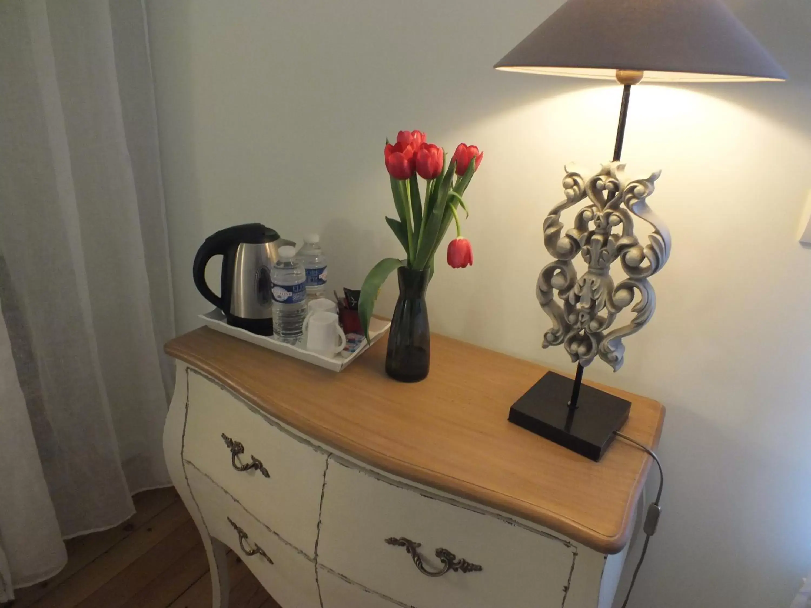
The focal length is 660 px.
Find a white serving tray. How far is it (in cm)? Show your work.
Position in the image: (292, 349)
Edges: (203, 322), (365, 349)
Apparent size = √((365 - 203)² + (349 - 322)²) = 164 px
Real size ≈ 33.9 cm
Distance = focal length · real size / apparent size = 660 · 33.9 / 164 = 136.4 cm
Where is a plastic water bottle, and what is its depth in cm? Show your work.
Position in the image: (288, 296)
Edges: (287, 246), (289, 343)
Apparent size = √((289 - 287)² + (343 - 246)²) = 97 px
Real size ≈ 20.2 cm
Distance = focal length · real size / apparent size = 660 · 20.2 / 97 = 137.4 cm
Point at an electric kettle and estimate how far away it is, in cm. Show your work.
Position in the image: (242, 274)
Edges: (238, 225), (247, 330)
Apparent size = √((247 - 238)² + (330 - 225)²) = 105 px
Real size ≈ 22.5 cm
Distance = focal length · real size / apparent size = 660 · 22.5 / 105 = 141.4 cm
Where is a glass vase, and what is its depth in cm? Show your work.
Position in the image: (409, 329)
Edges: (406, 381), (413, 270)
Apparent size = √((413 - 406)² + (381 - 270)²) = 111 px
Real size ≈ 21.1 cm
Distance = focal length · real size / apparent size = 660 · 21.1 / 111 = 125.5 cm
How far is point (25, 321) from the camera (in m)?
1.654
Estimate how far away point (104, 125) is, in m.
1.701
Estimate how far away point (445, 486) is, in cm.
102.8
